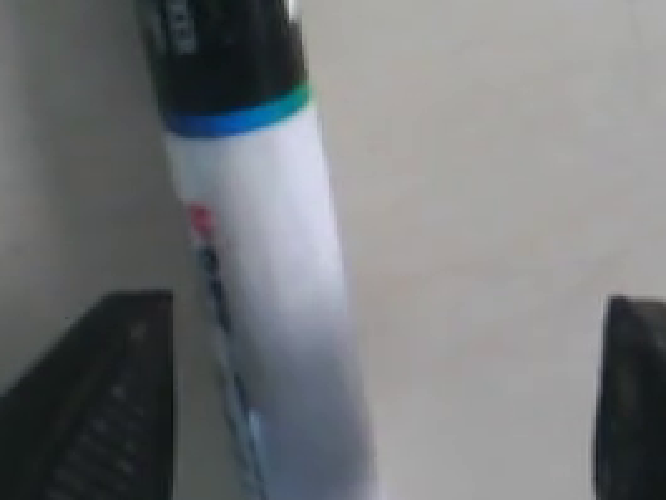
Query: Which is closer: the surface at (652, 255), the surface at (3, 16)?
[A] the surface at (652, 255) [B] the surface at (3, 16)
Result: [B]
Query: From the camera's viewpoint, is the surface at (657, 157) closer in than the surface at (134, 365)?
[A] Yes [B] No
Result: [B]
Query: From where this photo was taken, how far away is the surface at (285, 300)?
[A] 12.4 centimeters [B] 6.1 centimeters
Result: [A]
